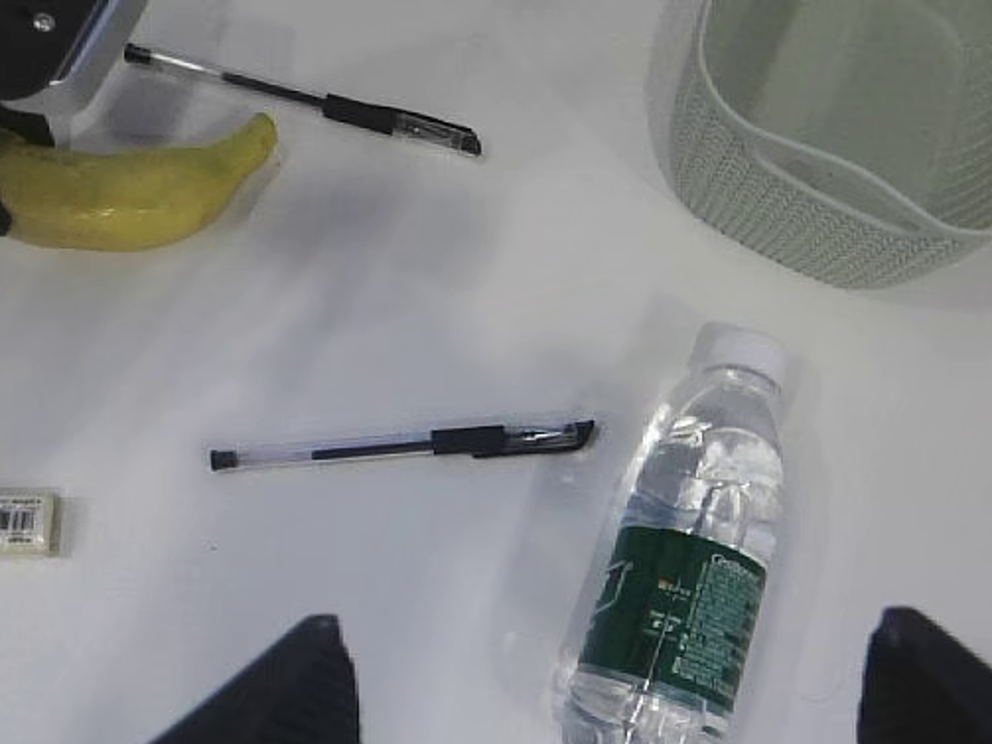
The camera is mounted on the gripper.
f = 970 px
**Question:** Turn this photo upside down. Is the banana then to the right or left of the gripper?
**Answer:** right

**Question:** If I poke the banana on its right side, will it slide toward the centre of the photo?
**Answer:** no

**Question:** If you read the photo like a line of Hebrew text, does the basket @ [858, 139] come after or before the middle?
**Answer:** before

